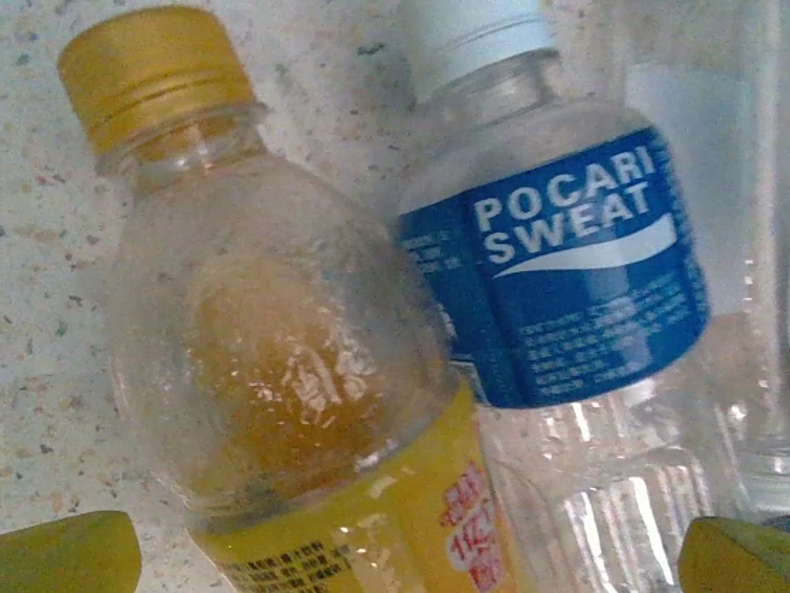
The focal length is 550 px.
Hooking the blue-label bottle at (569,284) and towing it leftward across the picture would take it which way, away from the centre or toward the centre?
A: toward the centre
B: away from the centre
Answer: A
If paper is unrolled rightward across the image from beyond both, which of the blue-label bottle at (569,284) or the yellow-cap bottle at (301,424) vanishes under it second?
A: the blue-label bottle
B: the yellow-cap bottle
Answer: A
